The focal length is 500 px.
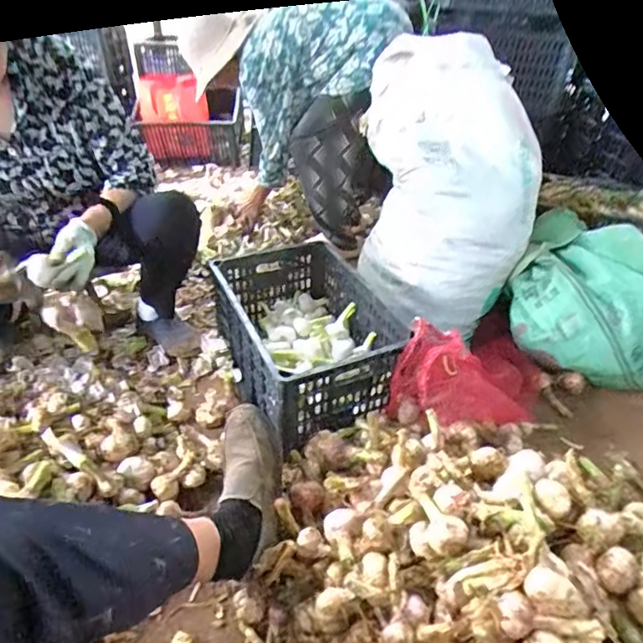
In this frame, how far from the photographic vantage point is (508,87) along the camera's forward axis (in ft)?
3.41

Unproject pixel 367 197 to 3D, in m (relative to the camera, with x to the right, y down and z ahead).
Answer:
(0.178, -0.476, 1.916)

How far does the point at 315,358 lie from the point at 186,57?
3.855 feet

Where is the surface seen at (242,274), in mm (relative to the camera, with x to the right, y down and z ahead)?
(-193, -115, 1218)

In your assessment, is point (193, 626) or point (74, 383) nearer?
point (193, 626)

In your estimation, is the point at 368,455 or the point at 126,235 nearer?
the point at 368,455

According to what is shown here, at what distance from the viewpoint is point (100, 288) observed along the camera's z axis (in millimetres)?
1442

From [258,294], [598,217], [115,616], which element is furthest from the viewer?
[598,217]

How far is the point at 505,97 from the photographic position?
1045 millimetres

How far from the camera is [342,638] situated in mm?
672

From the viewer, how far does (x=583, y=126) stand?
6.123ft

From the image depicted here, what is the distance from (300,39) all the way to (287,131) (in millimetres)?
230

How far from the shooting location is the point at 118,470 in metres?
0.87

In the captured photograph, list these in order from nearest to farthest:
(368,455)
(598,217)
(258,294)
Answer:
(368,455) → (258,294) → (598,217)

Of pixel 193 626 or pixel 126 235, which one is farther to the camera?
pixel 126 235

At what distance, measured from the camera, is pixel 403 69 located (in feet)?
3.38

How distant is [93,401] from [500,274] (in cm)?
99.5

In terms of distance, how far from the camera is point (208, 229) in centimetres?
161.5

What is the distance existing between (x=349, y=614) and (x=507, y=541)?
234mm

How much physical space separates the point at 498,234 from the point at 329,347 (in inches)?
19.99

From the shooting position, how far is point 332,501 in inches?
32.44

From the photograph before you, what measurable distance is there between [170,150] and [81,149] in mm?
1334

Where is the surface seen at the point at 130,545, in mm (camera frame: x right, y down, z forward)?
(-210, 245, 548)
